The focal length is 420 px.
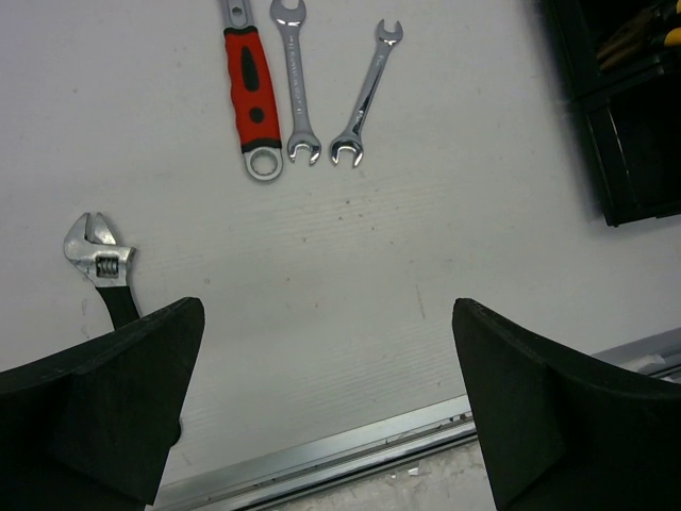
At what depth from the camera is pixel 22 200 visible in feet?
1.043

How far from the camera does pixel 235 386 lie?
0.330 m

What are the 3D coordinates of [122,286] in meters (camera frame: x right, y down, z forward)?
(-0.169, 0.020, 0.317)

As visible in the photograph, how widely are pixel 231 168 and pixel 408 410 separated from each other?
0.825 feet

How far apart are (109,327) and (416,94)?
1.077ft

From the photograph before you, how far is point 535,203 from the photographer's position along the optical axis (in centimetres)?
39.0

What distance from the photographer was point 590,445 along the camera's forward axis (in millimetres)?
67

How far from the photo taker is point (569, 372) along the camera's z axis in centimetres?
7.9

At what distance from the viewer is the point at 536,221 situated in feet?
1.273

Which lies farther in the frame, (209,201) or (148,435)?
(209,201)

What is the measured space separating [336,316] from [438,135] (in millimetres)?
189

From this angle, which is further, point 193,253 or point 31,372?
point 193,253

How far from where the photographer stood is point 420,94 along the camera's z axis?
382 millimetres

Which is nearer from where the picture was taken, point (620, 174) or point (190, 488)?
point (190, 488)

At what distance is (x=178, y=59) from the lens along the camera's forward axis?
1.145 feet

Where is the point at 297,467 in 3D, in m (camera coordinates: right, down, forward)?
(-0.037, 0.165, 0.330)

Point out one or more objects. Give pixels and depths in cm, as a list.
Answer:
- silver wrench (294,91): 36.1 cm
- red-handled wrench (253,91): 34.1 cm
- metal strip (351,445): 33.9 cm
- small adjustable wrench (98,256): 31.2 cm

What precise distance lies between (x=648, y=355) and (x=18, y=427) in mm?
480
